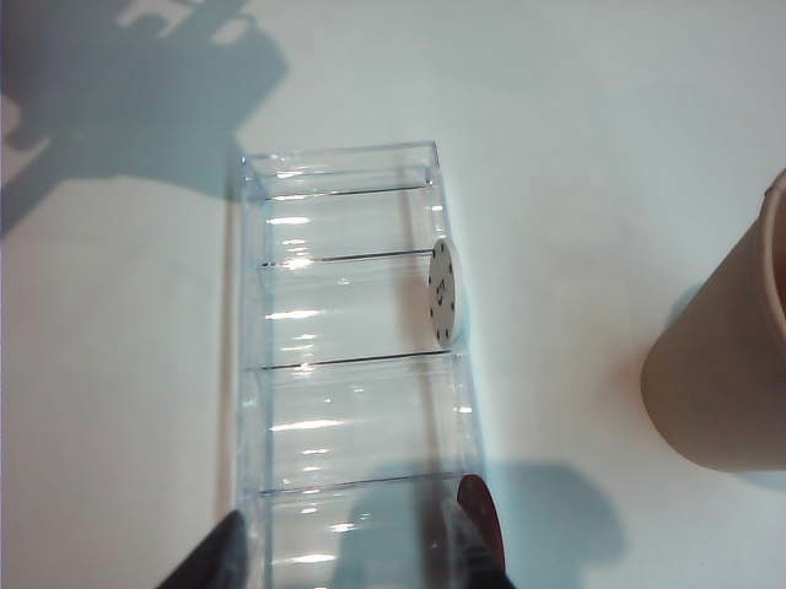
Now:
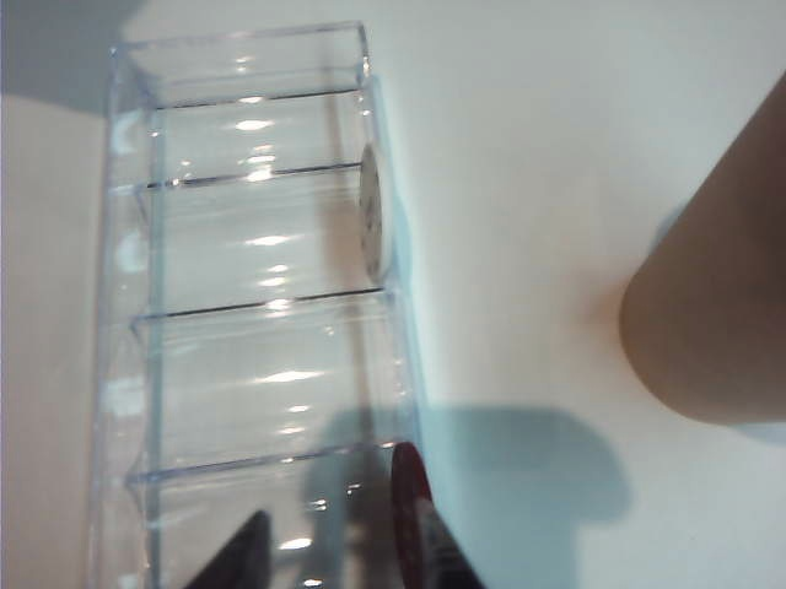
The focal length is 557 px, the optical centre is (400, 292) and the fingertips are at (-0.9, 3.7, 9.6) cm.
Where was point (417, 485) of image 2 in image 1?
[485, 506]
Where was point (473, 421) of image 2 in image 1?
[517, 471]
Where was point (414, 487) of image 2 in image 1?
[483, 508]
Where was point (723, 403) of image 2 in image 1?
[725, 454]
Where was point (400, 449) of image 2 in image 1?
[468, 479]
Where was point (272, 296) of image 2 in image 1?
[358, 354]
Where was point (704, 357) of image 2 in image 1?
[708, 417]
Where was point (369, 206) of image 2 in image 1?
[440, 285]
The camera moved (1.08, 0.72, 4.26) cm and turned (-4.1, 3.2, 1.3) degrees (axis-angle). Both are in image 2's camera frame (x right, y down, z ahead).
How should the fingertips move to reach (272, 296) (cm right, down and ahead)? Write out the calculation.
In image 1: (358, 354)
Lens distortion: small
With the camera's turn undone = (358, 354) rotated by (4.1, -3.2, -1.3) degrees = (328, 315)
Shift in x = 328 - 272 = 56 px
Pixels from centre = 328 - 400 = -72 px
Depth = (focal length · move right - pixels from centre · move ahead) / shift = (557 · 1.08 - (-72) · 4.26) / 56 = (601.56 - (-306.72)) / 56 = 908.28 / 56 = 16.2 cm
Right of the camera = (x - centre x) · depth / focal length = (272 - 400) · 16.2 / 557 = -3.7 cm
Down from the camera = (y - centre y) · depth / focal length = (296 - 292) · 16.2 / 557 = 0.1 cm
From the fingertips = (right, down, depth) - fingertips = (-3.7, 0.1, 16.2) - (-0.9, 3.7, 9.6) = (-2.8, -3.6, 6.6) cm
If I closed now, would that point be between the fingertips? no
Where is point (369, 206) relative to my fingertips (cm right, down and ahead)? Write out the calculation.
In image 1: (440, 285)
Lens distortion: small
With the camera's turn undone = (440, 285) rotated by (4.1, -3.2, -1.3) degrees = (408, 245)
Shift in x = 408 - 369 = 39 px
Pixels from centre = 408 - 400 = 8 px
Depth = (focal length · move right - pixels from centre · move ahead) / shift = (557 · 1.08 - 8 · 4.26) / 39 = (601.56 - 34.08) / 39 = 567.48 / 39 = 14.6 cm
Right of the camera = (x - centre x) · depth / focal length = (369 - 400) · 14.6 / 557 = -0.8 cm
Down from the camera = (y - centre y) · depth / focal length = (206 - 292) · 14.6 / 557 = -2.3 cm
From the fingertips = (right, down, depth) - fingertips = (-0.8, -2.3, 14.6) - (-0.9, 3.7, 9.6) = (0.1, -6.0, 5.0) cm
If I closed now, would that point be between the fingertips? no
